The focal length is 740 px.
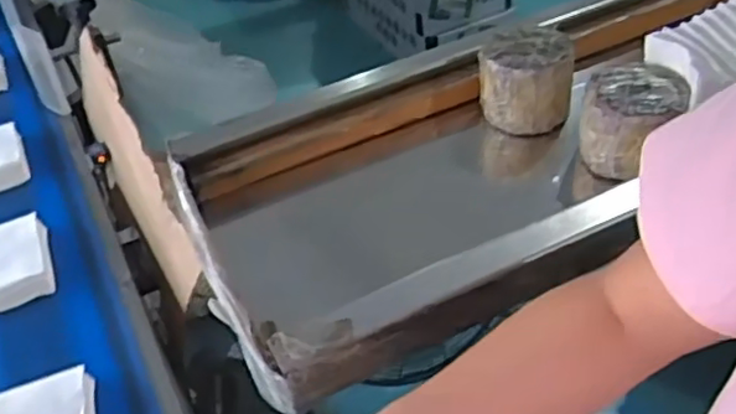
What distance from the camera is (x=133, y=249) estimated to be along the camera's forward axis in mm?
785

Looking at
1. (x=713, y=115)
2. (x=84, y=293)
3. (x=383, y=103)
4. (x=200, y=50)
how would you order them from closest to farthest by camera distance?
(x=713, y=115) < (x=84, y=293) < (x=383, y=103) < (x=200, y=50)

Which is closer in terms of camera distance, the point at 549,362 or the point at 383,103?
the point at 549,362

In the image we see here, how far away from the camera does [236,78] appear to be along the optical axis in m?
1.45

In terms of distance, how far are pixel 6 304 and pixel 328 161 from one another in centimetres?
33.0

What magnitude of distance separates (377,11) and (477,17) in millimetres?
427

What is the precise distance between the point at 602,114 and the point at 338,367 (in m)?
0.32

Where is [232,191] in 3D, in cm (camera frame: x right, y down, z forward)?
(-13.1, -1.5, 71.9)

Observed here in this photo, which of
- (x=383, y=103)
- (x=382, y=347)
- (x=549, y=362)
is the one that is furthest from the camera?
(x=383, y=103)

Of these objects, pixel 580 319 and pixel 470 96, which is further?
pixel 470 96

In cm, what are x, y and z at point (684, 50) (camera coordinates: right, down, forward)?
(27.5, -13.6, 64.7)

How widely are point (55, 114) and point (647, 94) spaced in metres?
0.71

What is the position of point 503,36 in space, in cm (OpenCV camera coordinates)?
(13.6, -17.1, 74.7)

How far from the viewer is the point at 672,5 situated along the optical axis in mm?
860

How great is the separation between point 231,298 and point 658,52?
17.19 inches

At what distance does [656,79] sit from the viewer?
0.66 meters

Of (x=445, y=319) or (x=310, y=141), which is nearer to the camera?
(x=445, y=319)

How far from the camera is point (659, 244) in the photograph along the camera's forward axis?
36.1 cm

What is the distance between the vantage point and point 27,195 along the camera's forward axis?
82.2 cm

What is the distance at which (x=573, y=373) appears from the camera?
429mm

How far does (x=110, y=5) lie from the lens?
1.23 meters

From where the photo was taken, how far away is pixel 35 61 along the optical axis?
0.95 meters

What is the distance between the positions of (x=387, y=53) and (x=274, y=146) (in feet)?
7.30
